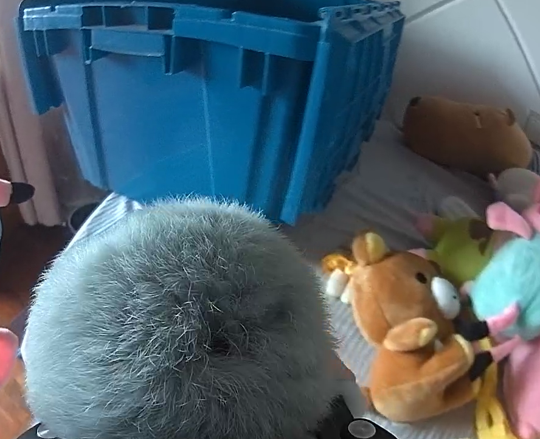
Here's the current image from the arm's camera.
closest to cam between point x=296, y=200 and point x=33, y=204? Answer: Point x=296, y=200
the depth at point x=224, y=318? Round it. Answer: 7 cm
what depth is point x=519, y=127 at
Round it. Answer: 64 cm
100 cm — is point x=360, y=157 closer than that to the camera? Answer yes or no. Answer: Yes
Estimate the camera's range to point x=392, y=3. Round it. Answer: 57 cm
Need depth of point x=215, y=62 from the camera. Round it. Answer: 32 cm
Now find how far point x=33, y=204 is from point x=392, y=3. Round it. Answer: 152 cm
